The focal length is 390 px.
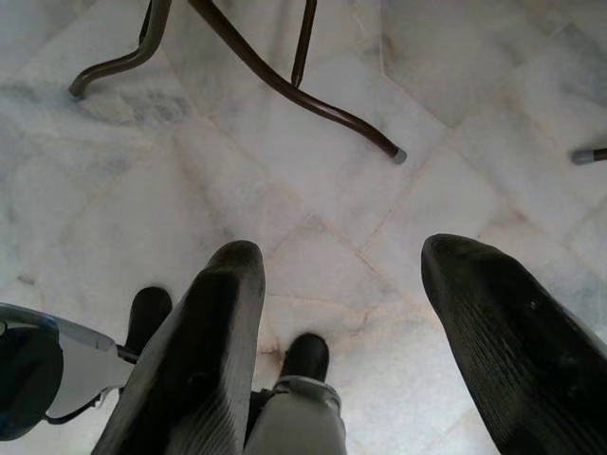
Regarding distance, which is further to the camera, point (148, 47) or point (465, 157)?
point (465, 157)

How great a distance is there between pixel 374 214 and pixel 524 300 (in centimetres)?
62.4

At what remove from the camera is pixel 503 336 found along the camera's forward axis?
0.206ft

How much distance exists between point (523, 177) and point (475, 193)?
9.2 cm

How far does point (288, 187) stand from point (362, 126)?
17.0cm

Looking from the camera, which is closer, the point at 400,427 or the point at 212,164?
the point at 400,427

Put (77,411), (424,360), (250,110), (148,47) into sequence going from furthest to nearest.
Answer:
(250,110)
(424,360)
(148,47)
(77,411)

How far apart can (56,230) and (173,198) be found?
219 mm

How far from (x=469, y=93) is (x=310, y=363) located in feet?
1.87

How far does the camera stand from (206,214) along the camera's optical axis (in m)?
0.69

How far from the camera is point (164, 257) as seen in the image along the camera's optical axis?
679 mm

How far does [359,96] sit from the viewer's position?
72.6 cm

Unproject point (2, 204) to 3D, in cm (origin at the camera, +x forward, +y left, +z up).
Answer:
(70.6, 55.8, 3.9)

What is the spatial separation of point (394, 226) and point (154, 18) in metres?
0.48

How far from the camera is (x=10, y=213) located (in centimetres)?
70.2

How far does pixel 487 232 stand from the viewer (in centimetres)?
67.0

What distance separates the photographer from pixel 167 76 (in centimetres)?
74.5

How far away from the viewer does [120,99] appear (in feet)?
2.42

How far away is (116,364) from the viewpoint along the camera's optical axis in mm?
415

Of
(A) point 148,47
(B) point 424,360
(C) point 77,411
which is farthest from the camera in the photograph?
(B) point 424,360

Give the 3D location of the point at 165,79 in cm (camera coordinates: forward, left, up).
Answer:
(74.4, 27.1, 28.4)

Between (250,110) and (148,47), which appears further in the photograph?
(250,110)

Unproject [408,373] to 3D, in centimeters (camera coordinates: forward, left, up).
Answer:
(63.0, -17.0, -24.2)
